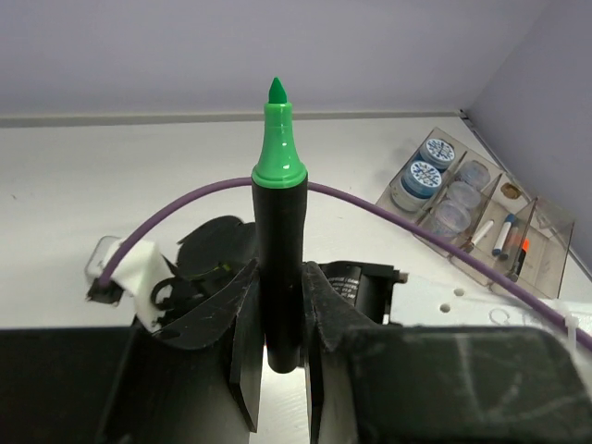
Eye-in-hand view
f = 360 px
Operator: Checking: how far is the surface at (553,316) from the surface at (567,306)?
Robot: Straight line: 0.019 m.
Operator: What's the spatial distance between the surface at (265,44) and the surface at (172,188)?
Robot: My estimate is 0.296 m.
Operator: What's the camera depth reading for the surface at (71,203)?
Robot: Maybe 0.499 m.
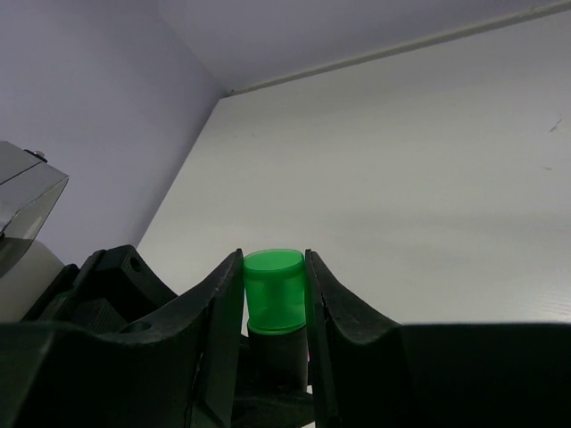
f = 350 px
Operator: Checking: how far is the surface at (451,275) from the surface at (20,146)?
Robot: Straight line: 0.646 m.
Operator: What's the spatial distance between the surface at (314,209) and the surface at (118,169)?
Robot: My estimate is 0.426 m.
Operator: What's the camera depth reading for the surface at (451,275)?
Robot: Maybe 0.336 m.
